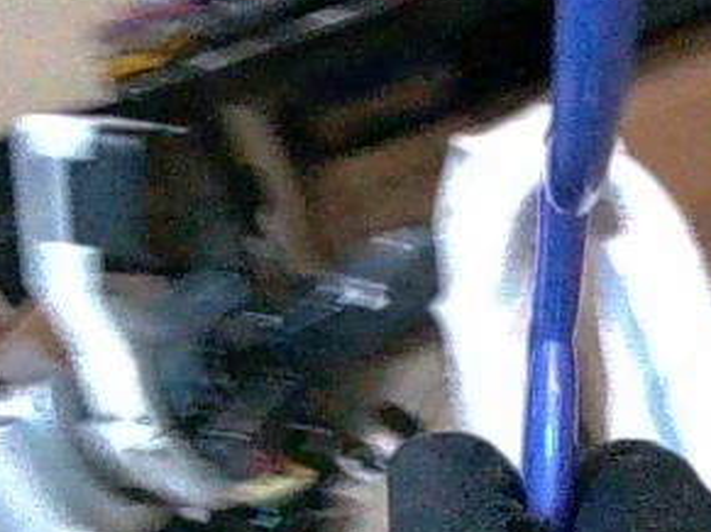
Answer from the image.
- In this photo, does the spot at (94, 489) lie less than 75 centimetres from the point the shot was taken from? True or false?
- true
- is the spot at (199, 455) further away than 41 centimetres from cam
True or false?
- false
- How far away does the spot at (89, 276) sit from the point where this was shot? No need to be exact. Spell it out.
- thirty centimetres
- How far is the spot at (218, 284) from me, looking through this camera? No need to be exact. Spell it out.
- thirty-three centimetres
- What distance separates the spot at (79, 337) from the camera? No need to be exact. Spell it out.
- thirty centimetres
